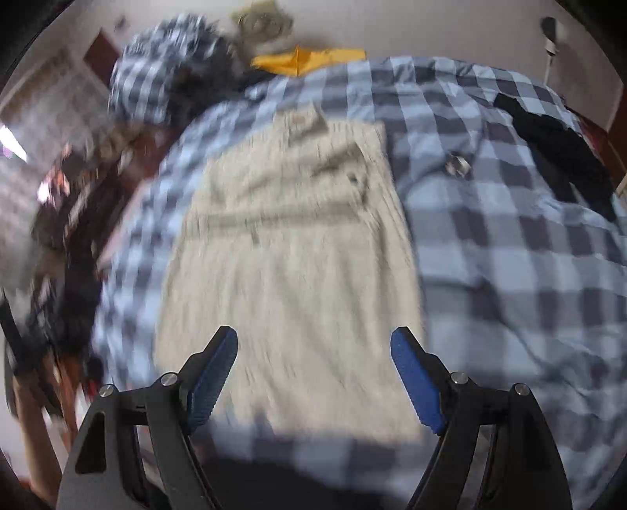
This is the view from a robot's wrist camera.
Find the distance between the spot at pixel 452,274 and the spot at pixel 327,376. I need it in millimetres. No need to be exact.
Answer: 221 millimeters
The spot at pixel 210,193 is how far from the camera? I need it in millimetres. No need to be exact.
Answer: 495 millimeters
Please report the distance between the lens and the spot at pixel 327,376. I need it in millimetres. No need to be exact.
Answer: 301 millimeters
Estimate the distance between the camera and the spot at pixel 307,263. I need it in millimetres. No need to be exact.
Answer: 376 millimeters
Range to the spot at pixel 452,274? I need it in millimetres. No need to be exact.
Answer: 297 millimeters
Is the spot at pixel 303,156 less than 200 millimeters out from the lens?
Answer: no
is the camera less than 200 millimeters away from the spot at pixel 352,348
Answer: no
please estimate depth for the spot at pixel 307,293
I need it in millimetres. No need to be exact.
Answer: 358 millimeters
